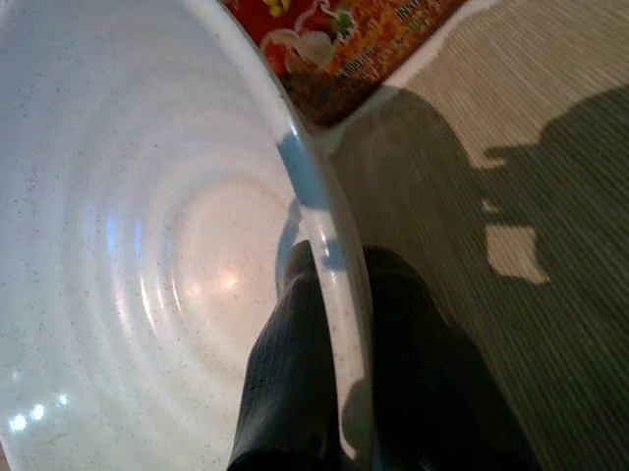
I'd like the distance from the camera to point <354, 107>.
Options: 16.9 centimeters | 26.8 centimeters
16.9 centimeters
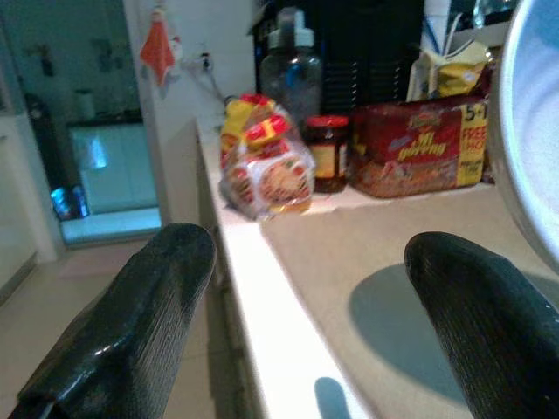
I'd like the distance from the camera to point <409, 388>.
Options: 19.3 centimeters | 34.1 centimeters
19.3 centimeters
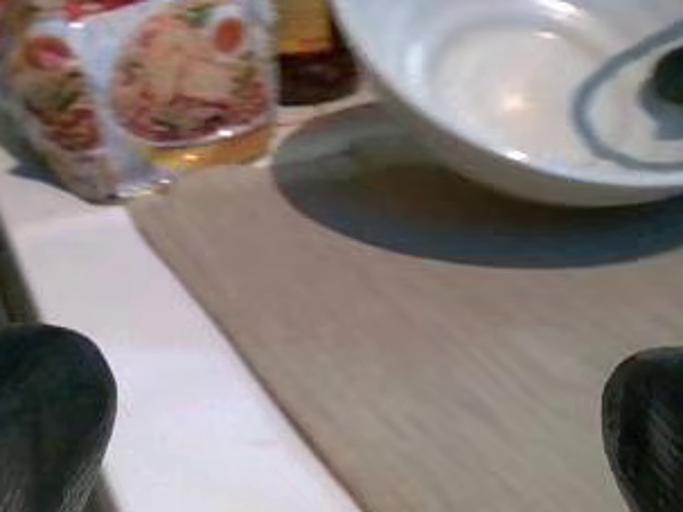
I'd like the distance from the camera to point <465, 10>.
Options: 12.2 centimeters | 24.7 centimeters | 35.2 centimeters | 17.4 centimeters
35.2 centimeters
